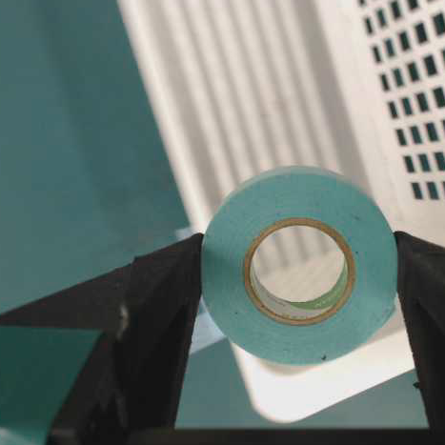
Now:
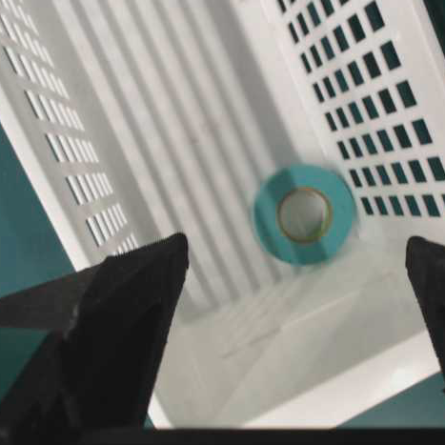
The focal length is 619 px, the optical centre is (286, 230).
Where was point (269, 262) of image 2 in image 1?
[321, 235]
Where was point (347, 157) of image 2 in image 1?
[404, 144]
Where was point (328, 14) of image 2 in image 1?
[411, 9]
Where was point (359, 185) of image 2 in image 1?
[412, 170]
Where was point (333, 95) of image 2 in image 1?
[400, 86]
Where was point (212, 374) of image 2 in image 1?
hidden
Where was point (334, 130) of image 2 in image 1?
[396, 118]
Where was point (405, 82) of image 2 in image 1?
out of view
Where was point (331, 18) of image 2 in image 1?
[413, 13]
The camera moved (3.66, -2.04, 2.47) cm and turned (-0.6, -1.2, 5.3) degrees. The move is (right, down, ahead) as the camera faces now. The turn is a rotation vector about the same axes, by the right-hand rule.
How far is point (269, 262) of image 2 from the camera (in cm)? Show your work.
Match in image 1: (321, 235)
Lens distortion: small
Corrected for the turn = (321, 235) rotated by (0.6, 1.2, -5.3) degrees = (334, 225)
Disparity in x = 334 - 269 = 65 px
Pixels from centre = 334 - 286 = 48 px
Depth = (focal length · move right - pixels from centre · move ahead) / disparity = (619 · 3.66 - 48 · 2.47) / 65 = (2265.54 - 118.56) / 65 = 2146.98 / 65 = 33.0 cm
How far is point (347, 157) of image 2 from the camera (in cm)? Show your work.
Match in image 1: (404, 144)
Lens distortion: small
Corrected for the turn = (404, 144) rotated by (0.6, 1.2, -5.3) degrees = (409, 126)
Disparity in x = 409 - 347 = 62 px
Pixels from centre = 409 - 286 = 123 px
Depth = (focal length · move right - pixels from centre · move ahead) / disparity = (619 · 3.66 - 123 · 2.47) / 62 = (2265.54 - 303.81) / 62 = 1961.73 / 62 = 31.6 cm
